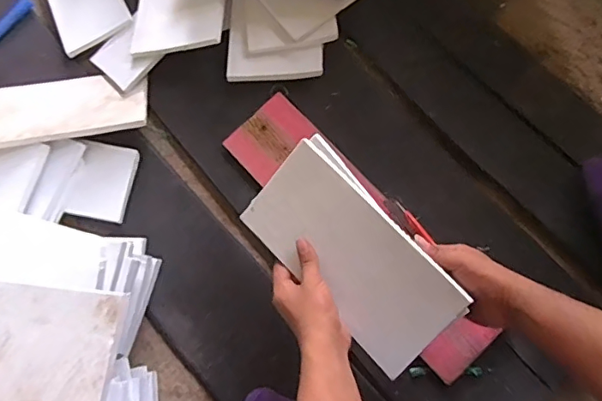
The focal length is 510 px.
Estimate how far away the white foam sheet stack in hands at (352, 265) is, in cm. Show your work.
Endpoints: (275, 172), (433, 341)
True size ≈ 27.6 cm
Apparent size = √((433 - 275)² + (341 - 172)²) = 231 px
Distance = focal length · true size / apparent size = 510 · 27.6 / 231 = 60.9 cm
